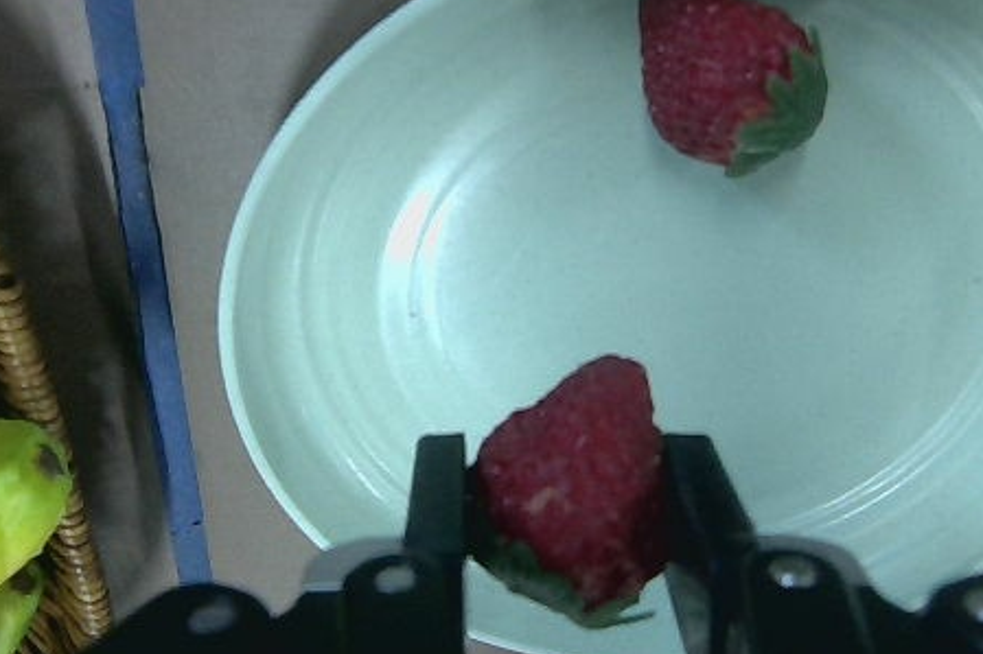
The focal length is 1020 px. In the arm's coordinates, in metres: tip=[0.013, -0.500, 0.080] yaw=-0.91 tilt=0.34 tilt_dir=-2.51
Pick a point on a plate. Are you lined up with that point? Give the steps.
Plate: at (907, 322)
Going straight down, the gripper lands at: (568, 490)
Gap right in the image: about 0.079 m
Gap up in the image: about -0.022 m, after correcting for the viewing angle (in raw pixels, the point is above the landing spot)
Image right, in the arm's axes = (cos(yaw), sin(yaw)) = (cos(-0.91), sin(-0.91)) = (0.614, -0.790)
Image up, in the arm's axes = (-sin(yaw), cos(yaw)) = (0.790, 0.614)
Move = gap right * image right + gap up * image up = 0.079 * (0.614, -0.790) + (-0.022) * (0.790, 0.614) = (0.031, -0.076) m
Goal = tip + move = (0.013, -0.500) + (0.031, -0.076) = (0.044, -0.576) m
Length of the move = sqrt(0.031^2 + (-0.076)^2) = 0.082 m
Lined up (within 0.02 m)? 0.082 >= 0.02, so no
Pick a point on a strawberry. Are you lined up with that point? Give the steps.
Strawberry: at (732, 71)
Going straight down, the gripper lands at: (568, 490)
Gap right in the image: about 0.029 m
Gap up in the image: about 0.049 m
Image right, in the arm's axes = (cos(yaw), sin(yaw)) = (cos(-0.91), sin(-0.91)) = (0.614, -0.790)
Image up, in the arm's axes = (-sin(yaw), cos(yaw)) = (0.790, 0.614)
Move = gap right * image right + gap up * image up = 0.029 * (0.614, -0.790) + 0.049 * (0.790, 0.614) = (0.057, 0.007) m
Goal = tip + move = (0.013, -0.500) + (0.057, 0.007) = (0.070, -0.493) m
Length of the move = sqrt(0.057^2 + 0.007^2) = 0.057 m
Lined up (within 0.02 m)? 0.057 >= 0.02, so no
